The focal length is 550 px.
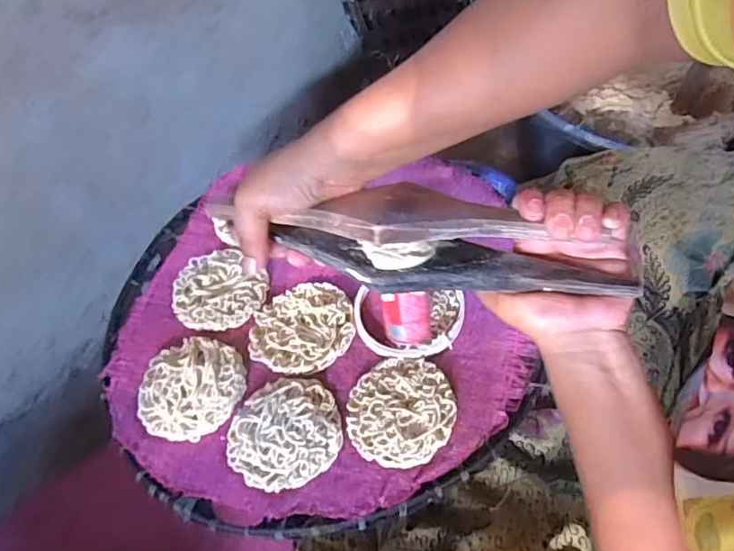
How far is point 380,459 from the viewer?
0.386 m

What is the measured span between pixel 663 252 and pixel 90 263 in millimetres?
578

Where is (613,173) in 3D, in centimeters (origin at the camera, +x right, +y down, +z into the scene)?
(25.1, -10.4, 52.9)

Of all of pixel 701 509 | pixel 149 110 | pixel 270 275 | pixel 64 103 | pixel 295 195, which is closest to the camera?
pixel 701 509

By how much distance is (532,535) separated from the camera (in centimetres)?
37.0

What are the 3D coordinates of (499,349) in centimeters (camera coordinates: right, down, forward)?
(10.5, 5.8, 42.6)

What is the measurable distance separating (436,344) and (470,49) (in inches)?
8.42

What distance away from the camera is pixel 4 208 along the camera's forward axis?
21.31 inches

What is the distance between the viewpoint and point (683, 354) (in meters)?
0.438

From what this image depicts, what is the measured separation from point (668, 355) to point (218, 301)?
1.229 feet

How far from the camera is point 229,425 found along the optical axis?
41.6 centimetres

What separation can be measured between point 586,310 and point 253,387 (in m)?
0.247

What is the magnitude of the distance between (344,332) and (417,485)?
0.410 ft

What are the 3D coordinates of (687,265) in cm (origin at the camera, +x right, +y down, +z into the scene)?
(27.7, -0.9, 44.3)

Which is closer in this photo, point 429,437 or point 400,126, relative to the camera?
point 400,126

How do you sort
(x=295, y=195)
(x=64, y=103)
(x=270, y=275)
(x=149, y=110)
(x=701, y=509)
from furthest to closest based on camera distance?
(x=149, y=110) > (x=64, y=103) > (x=270, y=275) > (x=295, y=195) > (x=701, y=509)

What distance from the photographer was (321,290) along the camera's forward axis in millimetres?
462

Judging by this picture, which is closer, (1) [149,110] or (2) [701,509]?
(2) [701,509]

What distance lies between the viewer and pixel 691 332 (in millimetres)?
436

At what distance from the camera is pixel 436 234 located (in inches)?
13.43

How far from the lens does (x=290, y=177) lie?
36.1cm

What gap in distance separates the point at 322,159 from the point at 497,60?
0.408 ft

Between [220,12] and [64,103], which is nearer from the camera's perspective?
[64,103]
